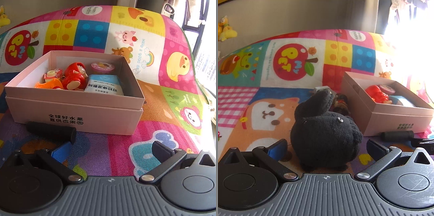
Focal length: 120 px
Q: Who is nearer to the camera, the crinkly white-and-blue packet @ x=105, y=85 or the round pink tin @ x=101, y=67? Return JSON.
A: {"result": "crinkly white-and-blue packet"}
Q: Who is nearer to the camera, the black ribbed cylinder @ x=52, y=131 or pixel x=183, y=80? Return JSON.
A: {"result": "black ribbed cylinder @ x=52, y=131"}
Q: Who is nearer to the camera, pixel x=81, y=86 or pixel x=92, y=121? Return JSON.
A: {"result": "pixel x=92, y=121"}
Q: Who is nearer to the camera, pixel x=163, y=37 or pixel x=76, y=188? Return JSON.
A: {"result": "pixel x=76, y=188"}
